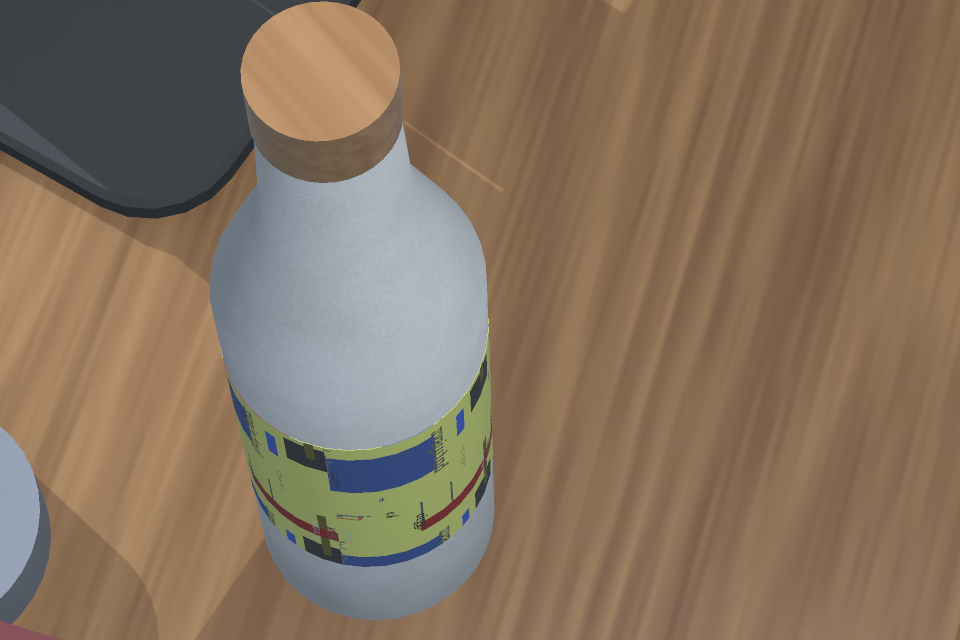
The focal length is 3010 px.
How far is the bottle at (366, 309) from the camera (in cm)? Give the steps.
Actual size ≈ 5.9 cm
Edges: (213, 316), (487, 304)
Size in the image = sqrt((487 - 213)^2 + (316 - 304)^2) = 274 px
Distance from the camera = focal length * actual size / size in the image = 3010 * 5.9 / 274 = 64.8 cm
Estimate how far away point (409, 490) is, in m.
0.687
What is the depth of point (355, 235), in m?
0.597
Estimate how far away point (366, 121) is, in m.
0.561
